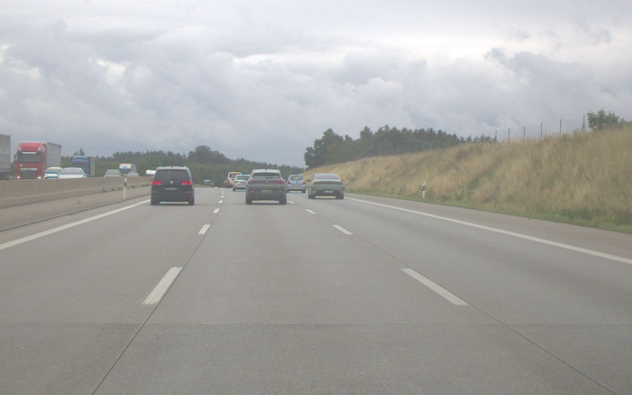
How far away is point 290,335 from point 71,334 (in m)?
2.00

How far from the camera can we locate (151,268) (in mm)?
21985

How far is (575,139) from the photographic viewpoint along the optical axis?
75.6 m

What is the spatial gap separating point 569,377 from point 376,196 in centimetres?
6844

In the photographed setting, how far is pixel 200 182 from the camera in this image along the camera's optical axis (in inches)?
2417

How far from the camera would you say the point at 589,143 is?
70.8 metres

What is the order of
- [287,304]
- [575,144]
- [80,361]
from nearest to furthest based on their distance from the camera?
[80,361], [287,304], [575,144]

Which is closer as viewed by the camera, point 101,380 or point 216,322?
point 101,380

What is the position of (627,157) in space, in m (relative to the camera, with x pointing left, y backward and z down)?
(-13.09, -61.70, -1.67)

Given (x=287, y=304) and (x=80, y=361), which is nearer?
(x=80, y=361)

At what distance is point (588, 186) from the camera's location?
60.9m

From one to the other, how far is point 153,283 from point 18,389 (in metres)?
9.07

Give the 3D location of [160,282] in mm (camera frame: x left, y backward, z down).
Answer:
(2024, -19079, 1102)

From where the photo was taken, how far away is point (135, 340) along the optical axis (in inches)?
509

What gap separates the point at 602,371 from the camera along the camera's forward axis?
11227 millimetres

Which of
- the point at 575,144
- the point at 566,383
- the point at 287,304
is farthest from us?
the point at 575,144

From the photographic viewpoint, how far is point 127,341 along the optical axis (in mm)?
12821

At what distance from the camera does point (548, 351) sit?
12.4 metres

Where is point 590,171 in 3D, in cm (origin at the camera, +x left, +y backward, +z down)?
(-1193, -6393, -112)

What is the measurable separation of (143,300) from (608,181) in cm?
4485

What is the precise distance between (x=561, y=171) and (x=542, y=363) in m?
58.6

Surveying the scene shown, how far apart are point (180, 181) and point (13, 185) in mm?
13051
